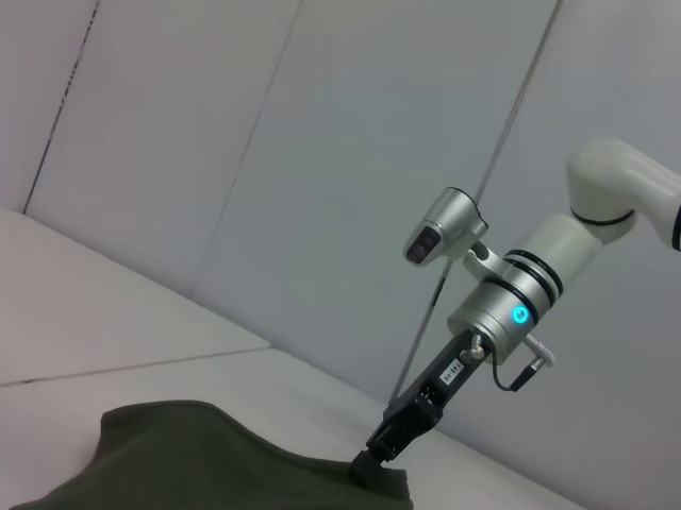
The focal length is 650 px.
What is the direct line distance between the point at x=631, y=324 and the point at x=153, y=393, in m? around 0.588 m
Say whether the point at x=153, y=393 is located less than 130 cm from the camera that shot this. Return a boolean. true
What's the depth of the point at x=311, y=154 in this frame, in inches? around 39.0 in
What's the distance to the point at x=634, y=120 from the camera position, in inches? around 32.7 in
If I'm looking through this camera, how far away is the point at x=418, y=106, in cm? around 93.0 cm
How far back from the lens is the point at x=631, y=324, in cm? around 82.9 cm
